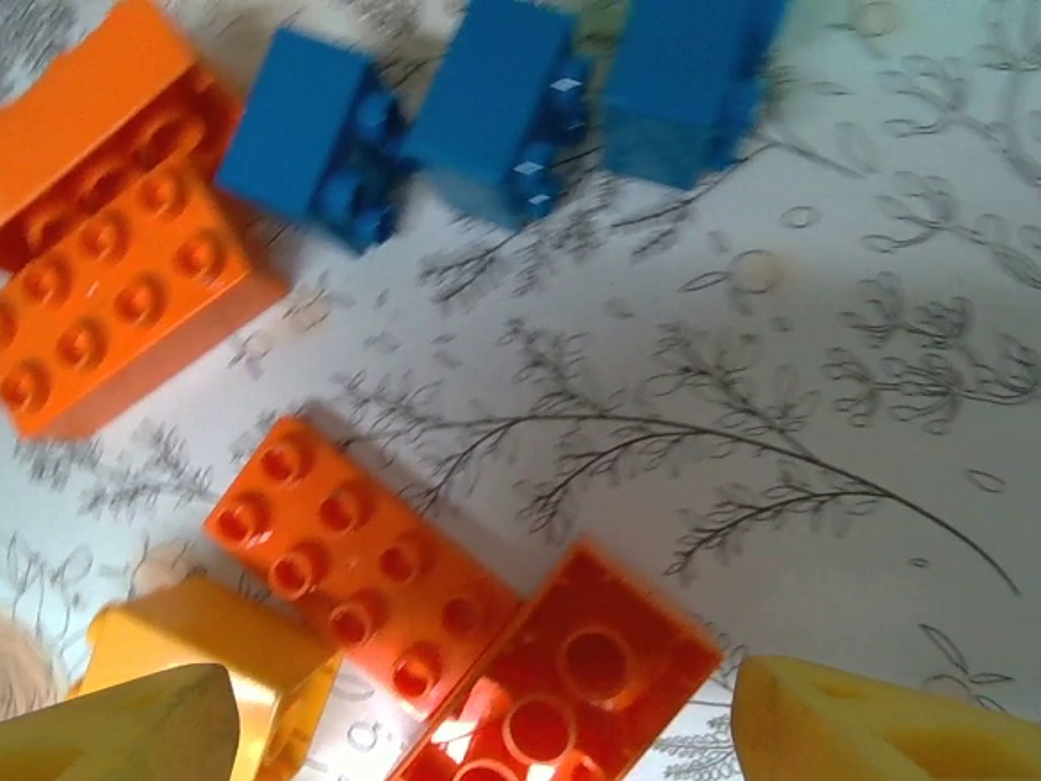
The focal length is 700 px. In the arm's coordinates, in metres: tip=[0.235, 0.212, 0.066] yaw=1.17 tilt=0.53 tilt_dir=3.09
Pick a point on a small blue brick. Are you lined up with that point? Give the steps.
Small blue brick: at (314, 152)
Spot straight below the gripper: (517, 636)
Error right in the picture ≈ -0.033 m
Error up in the picture ≈ 0.087 m
Picture right, in the arm's axes = (cos(yaw), sin(yaw)) = (cos(1.17), sin(1.17)) = (0.390, 0.921)
Picture up, in the arm's axes = (-sin(yaw), cos(yaw)) = (-0.921, 0.390)
Move = error right * picture right + error up * picture up = -0.033 * (0.390, 0.921) + 0.087 * (-0.921, 0.390) = (-0.093, 0.004) m
Goal = tip + move = (0.235, 0.212) + (-0.093, 0.004) = (0.142, 0.216) m
Distance to move = sqrt((-0.093)^2 + 0.004^2) = 0.093 m
Lined up (within 0.02 m)? 0.093 >= 0.02, so no
